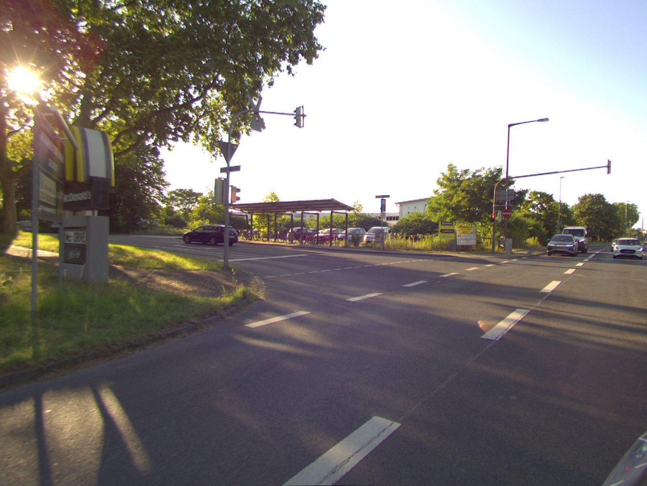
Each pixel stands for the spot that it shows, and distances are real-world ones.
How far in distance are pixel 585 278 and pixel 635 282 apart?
1.28 meters

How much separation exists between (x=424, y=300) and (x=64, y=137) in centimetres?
789

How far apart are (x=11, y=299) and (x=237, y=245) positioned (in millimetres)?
21411

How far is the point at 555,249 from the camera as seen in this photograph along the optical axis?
30884 millimetres

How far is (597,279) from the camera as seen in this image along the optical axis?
505 inches

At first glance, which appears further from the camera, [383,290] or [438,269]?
[438,269]

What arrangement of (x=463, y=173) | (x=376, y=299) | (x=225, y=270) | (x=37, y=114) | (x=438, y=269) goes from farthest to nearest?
(x=463, y=173)
(x=438, y=269)
(x=225, y=270)
(x=376, y=299)
(x=37, y=114)

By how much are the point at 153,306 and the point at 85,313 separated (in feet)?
3.27

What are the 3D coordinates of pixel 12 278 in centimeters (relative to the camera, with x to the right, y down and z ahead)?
(-643, 69, 841)

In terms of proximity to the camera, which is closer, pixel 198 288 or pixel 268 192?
pixel 198 288

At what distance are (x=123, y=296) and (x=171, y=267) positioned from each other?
5.61m

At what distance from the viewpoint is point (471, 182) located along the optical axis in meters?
33.5

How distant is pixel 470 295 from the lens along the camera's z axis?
947 centimetres

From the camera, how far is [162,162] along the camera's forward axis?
176 feet

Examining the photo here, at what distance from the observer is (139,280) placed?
10257 millimetres

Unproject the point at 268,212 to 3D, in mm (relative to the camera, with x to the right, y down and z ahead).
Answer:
(-5616, -2983, 41141)

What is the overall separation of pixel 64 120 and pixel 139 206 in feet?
158

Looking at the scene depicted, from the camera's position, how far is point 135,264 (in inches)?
516

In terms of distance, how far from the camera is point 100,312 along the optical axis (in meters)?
6.17

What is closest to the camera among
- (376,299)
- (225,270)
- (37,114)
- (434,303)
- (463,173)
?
(37,114)

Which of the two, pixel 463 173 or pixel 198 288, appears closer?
pixel 198 288

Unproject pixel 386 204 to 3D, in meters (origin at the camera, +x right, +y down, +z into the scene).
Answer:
(4.50, -2.61, 28.35)

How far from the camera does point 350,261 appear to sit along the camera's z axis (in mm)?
18805
